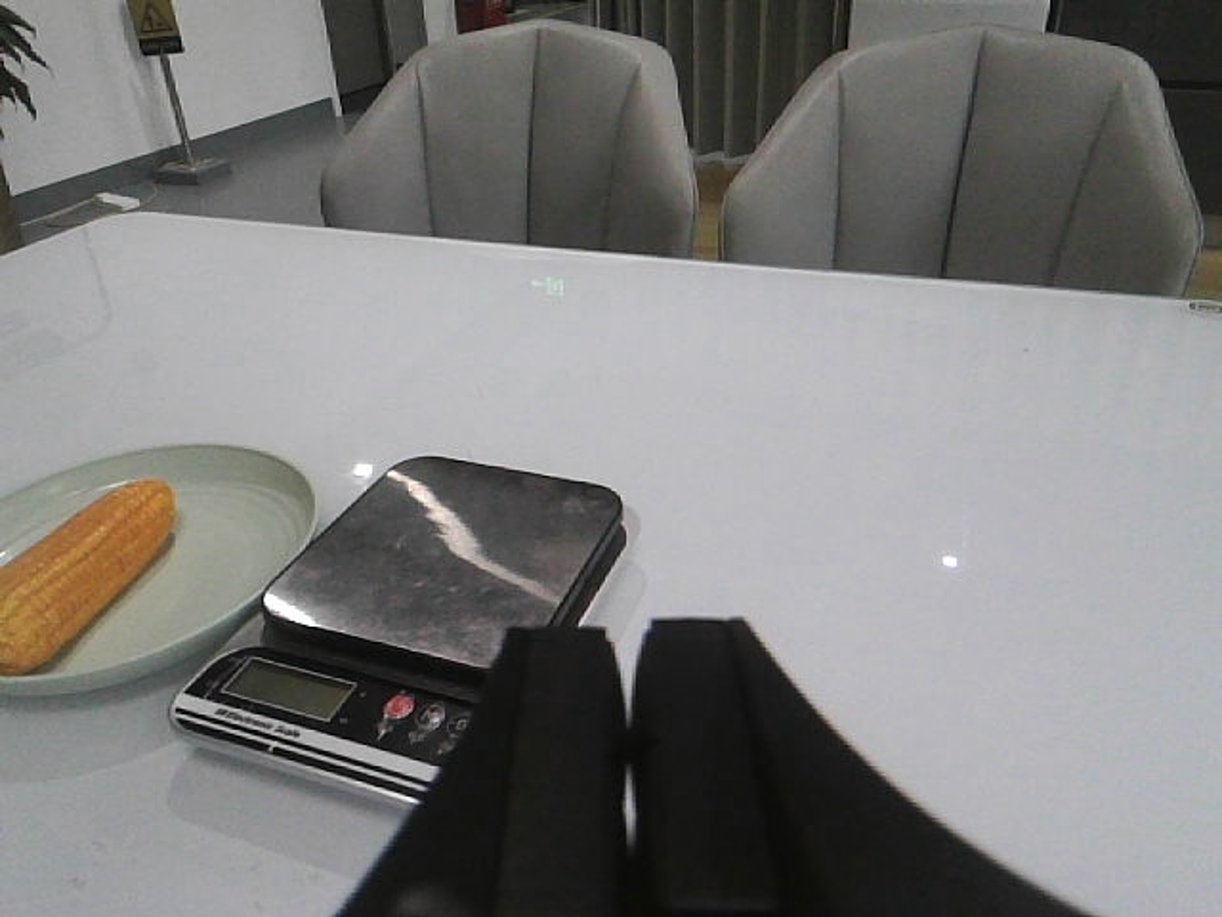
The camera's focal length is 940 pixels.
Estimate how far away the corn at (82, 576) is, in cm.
44.5
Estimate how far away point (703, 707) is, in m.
0.095
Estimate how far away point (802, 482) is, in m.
0.560
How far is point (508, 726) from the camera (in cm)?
9.0
